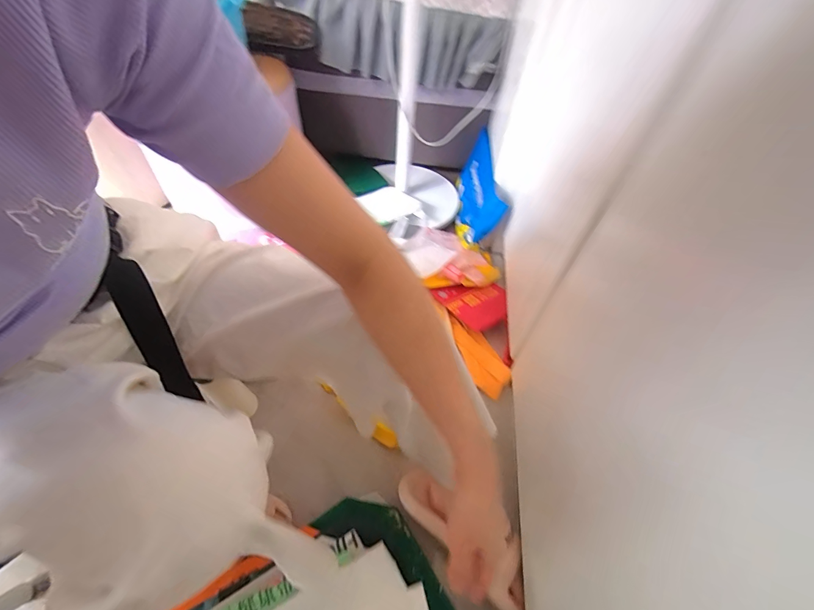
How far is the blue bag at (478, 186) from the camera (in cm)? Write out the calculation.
Edges: (485, 127), (478, 243)
True size ≈ 31.7 cm
Size in the image = √((485 − 478)² + (243 − 127)²) = 116 px
Focal length ≈ 350 px
Depth = focal length × true size ÷ size in the image = 350 × 31.7 ÷ 116 = 95.6 cm
